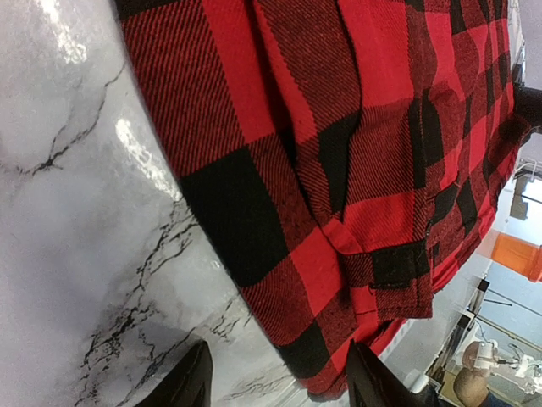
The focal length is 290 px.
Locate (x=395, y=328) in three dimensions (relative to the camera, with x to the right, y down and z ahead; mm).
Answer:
(88, 88, 186)

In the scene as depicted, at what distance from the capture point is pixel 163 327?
3.17 inches

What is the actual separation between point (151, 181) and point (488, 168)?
309 millimetres

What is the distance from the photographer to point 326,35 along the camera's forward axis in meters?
0.066

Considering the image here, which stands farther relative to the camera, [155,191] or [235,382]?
[235,382]

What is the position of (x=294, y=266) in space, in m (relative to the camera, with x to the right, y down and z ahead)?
(0.006, 0.020, 0.098)

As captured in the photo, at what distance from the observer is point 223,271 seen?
0.088 meters

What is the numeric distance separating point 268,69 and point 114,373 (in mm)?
104

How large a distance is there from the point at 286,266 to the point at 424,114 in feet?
0.293

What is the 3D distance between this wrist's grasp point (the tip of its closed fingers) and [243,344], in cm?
1.8

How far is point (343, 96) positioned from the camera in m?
0.075

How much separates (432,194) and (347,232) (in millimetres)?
59

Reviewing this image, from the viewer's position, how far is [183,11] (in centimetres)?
5.1

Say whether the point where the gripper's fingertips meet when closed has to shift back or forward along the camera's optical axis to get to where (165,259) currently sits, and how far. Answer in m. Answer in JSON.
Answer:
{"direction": "back", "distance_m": 0.018}

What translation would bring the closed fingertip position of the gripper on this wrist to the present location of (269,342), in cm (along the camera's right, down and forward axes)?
(-0.4, 0.4, 2.1)

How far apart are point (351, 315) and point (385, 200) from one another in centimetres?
6.6

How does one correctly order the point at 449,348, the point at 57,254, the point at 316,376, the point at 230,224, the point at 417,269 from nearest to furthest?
the point at 57,254
the point at 230,224
the point at 417,269
the point at 316,376
the point at 449,348

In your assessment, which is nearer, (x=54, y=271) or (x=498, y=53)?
(x=54, y=271)

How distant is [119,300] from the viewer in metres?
0.069

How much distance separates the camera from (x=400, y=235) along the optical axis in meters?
0.106

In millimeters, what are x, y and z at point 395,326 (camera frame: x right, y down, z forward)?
(88, 86, 185)

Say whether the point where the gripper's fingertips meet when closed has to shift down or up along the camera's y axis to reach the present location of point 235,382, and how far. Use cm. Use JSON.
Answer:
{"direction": "down", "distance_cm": 2.3}

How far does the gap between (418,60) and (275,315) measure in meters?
0.111

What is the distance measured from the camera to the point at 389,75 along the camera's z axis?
0.267ft

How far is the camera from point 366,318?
12.5cm

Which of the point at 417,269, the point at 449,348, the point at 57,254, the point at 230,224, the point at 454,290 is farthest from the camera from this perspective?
the point at 449,348

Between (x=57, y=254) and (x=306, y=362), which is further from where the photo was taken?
(x=306, y=362)
